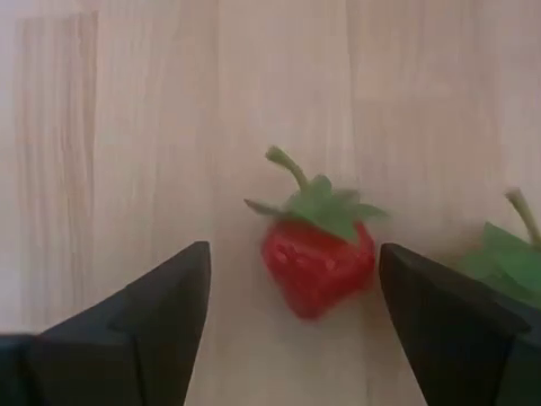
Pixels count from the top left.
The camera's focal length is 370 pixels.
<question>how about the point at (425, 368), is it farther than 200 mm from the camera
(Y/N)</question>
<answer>N</answer>
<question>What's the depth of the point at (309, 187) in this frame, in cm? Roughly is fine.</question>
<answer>Roughly 12 cm from the viewpoint.</answer>
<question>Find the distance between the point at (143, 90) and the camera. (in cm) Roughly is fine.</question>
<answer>Estimated at 13 cm.</answer>
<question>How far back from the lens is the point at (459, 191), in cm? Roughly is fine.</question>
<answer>About 12 cm.</answer>
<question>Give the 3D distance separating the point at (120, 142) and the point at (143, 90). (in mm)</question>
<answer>roughly 21 mm</answer>
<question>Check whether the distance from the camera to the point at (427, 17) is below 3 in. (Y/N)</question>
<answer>N</answer>
